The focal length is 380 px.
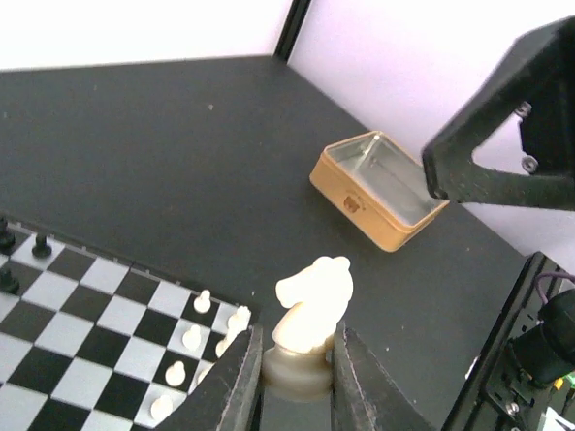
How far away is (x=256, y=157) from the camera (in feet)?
1.976

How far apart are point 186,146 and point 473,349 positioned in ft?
1.592

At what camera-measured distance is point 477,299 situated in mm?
560

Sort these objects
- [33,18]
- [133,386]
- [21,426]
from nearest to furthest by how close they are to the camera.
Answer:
[21,426], [133,386], [33,18]

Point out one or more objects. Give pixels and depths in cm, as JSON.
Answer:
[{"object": "cream-white knight", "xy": [312, 308], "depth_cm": 8.3}, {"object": "board", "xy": [72, 318], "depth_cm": 32.5}]

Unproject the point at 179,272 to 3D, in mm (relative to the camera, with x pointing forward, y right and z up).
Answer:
(412, -116, -62)

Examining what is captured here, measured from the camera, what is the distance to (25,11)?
53.0 centimetres

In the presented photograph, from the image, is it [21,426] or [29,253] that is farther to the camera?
[29,253]

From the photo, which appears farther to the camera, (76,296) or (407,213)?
(407,213)

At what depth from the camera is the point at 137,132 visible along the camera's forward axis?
0.542m

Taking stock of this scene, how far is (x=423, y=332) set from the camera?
18.81 inches

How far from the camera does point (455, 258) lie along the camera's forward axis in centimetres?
61.1

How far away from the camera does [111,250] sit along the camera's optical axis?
1.256 ft

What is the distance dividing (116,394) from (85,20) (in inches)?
22.12

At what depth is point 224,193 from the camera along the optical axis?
1.707ft

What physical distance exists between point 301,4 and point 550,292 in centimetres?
78.1

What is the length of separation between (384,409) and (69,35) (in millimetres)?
710

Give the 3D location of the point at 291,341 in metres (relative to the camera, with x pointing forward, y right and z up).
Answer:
(0.081, 0.001, -0.027)
